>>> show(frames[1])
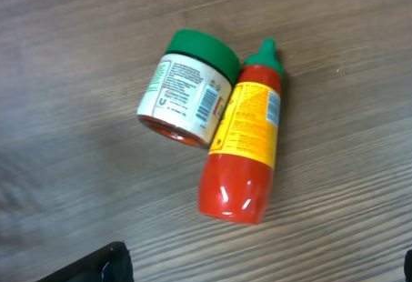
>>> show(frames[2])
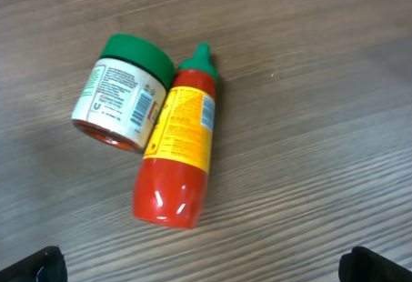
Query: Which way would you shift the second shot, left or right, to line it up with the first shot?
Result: right
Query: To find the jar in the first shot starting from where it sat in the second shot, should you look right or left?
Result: right
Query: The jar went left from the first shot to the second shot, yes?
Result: yes
